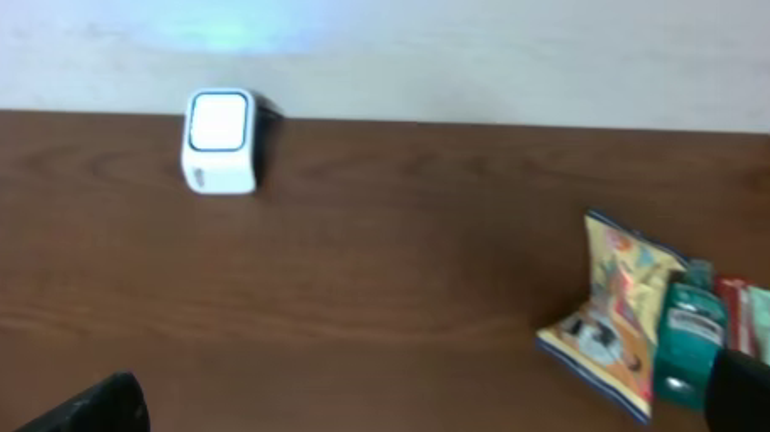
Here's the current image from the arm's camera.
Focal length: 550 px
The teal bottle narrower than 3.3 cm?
no
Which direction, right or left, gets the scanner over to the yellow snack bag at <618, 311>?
right
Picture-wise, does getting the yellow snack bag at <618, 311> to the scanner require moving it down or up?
up
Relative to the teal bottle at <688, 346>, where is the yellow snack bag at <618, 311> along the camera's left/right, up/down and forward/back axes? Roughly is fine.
left 9 cm, up 4 cm, back 2 cm
